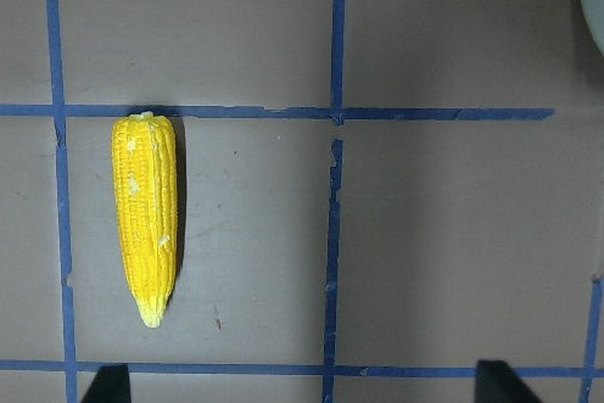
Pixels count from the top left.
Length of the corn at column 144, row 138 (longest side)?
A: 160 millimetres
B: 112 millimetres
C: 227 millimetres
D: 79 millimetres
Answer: A
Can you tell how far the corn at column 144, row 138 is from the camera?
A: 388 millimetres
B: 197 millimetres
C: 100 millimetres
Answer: A
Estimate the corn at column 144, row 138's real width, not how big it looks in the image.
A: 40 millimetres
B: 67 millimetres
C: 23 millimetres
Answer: A
